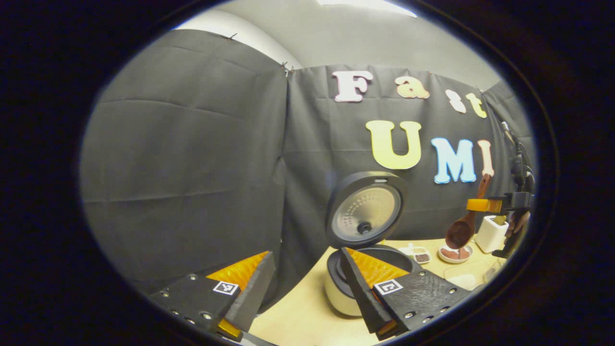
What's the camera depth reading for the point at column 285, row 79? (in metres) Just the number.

1.036

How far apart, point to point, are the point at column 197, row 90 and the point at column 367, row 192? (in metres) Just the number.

0.803

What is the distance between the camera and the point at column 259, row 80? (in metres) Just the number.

0.798

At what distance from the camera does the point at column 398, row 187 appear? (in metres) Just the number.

0.343

